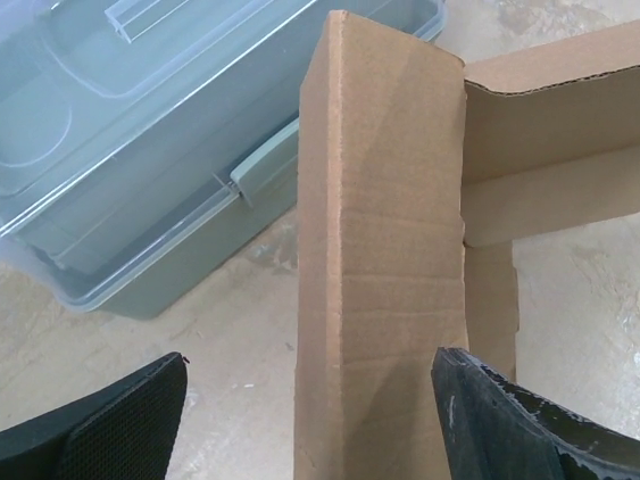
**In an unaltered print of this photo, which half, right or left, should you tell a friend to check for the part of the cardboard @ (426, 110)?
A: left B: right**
B: right

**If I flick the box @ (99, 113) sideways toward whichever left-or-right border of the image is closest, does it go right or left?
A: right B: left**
B: left

